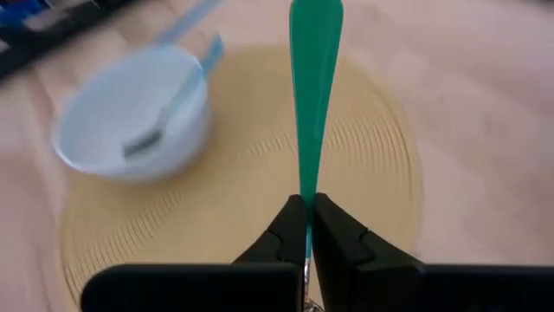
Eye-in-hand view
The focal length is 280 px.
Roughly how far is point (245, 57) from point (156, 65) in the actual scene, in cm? 11.9 centimeters
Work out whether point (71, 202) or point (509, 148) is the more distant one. point (71, 202)
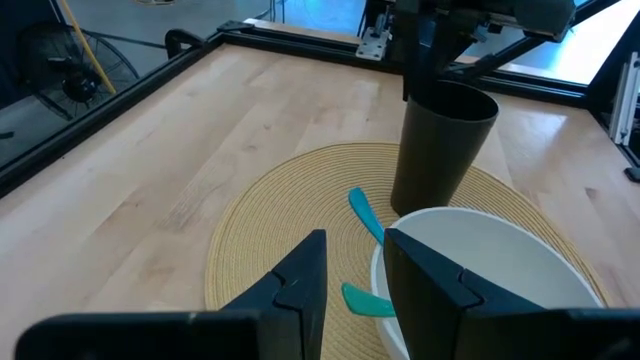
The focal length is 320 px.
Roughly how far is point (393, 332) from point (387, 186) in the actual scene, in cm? 21.5 centimeters
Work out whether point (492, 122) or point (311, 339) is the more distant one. point (492, 122)
